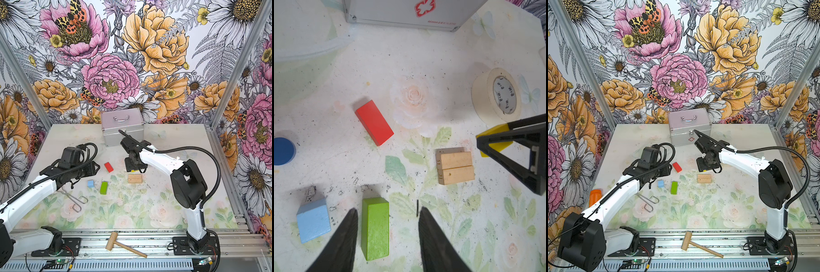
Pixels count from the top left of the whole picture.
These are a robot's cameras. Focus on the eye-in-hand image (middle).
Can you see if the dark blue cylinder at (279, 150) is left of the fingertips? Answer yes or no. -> Yes
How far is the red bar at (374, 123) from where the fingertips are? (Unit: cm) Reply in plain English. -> Looks like 14.9 cm.
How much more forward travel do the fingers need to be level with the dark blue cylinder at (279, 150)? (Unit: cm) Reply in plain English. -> Looks like 8.8 cm.
